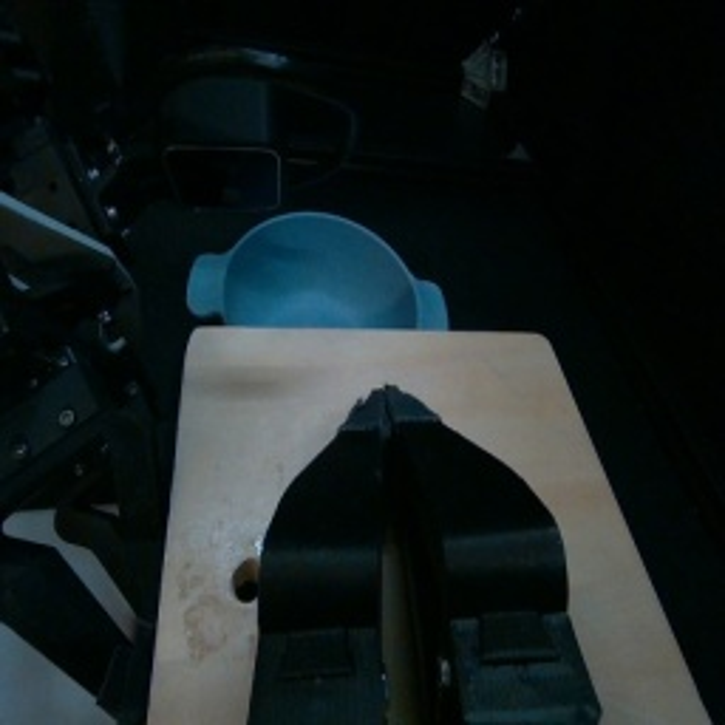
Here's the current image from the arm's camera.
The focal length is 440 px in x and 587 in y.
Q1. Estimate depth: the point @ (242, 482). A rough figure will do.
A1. Depth: 147 millimeters.

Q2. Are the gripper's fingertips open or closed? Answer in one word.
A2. Closed

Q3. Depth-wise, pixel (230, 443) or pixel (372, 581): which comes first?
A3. Pretty sure it's pixel (372, 581).

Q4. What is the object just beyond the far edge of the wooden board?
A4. A blue bowl with handles

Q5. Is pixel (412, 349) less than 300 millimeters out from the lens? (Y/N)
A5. Y.

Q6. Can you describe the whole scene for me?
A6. A black two-fingered gripper reaches over a pale wooden board, with a blue two-handled bowl just beyond it on a dark surface. Dark mechanical parts with screws are visible on the left. The lighting is dim, and much of the background fades into black.

